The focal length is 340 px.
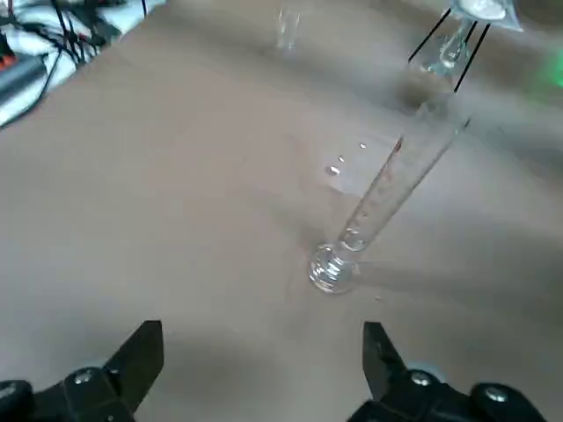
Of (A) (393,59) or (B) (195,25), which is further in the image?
(A) (393,59)

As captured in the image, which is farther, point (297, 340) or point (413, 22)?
point (413, 22)

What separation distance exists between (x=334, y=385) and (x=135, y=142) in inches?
15.14

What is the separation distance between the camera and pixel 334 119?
562 millimetres

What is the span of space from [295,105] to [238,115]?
0.10 meters

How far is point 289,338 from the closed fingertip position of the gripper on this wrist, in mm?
198

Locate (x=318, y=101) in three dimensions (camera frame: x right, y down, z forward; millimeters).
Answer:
(60, -196, 583)

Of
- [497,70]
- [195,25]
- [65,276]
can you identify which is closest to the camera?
[65,276]

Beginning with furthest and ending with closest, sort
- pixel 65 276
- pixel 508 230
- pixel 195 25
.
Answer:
pixel 195 25
pixel 508 230
pixel 65 276

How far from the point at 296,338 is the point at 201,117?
0.35 m

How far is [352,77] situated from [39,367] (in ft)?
2.07

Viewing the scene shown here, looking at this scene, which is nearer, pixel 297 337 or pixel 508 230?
pixel 297 337

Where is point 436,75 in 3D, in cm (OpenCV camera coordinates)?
(31.6, -28.9, 69.6)

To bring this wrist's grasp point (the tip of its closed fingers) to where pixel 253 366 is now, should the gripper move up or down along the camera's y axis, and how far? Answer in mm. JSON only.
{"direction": "down", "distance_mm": 91}

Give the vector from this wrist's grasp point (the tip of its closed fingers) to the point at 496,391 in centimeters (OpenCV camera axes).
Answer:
(6.4, -0.4, -6.7)

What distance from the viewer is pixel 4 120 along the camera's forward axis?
0.44 metres

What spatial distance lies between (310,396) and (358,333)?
0.265ft

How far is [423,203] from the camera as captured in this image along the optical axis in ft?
1.58

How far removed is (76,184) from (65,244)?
0.09 m

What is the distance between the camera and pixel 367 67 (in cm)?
67.8

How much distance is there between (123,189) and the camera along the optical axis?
412 mm

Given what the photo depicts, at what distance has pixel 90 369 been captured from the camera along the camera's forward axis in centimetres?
10.1

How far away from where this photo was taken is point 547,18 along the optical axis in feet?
3.35

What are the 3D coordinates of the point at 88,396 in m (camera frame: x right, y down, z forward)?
(-0.050, 0.047, 0.087)

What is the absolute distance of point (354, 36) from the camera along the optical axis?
749 millimetres

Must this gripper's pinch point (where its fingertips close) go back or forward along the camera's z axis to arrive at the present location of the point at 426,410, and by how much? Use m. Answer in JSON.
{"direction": "back", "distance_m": 0.073}

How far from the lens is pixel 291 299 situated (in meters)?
0.36
